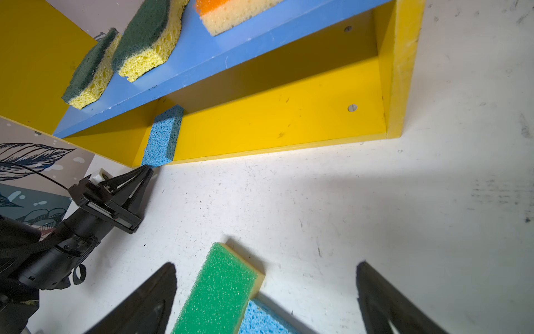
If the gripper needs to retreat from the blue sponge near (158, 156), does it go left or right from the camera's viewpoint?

Right.

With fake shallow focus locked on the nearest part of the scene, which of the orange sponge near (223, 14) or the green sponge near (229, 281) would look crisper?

The orange sponge.

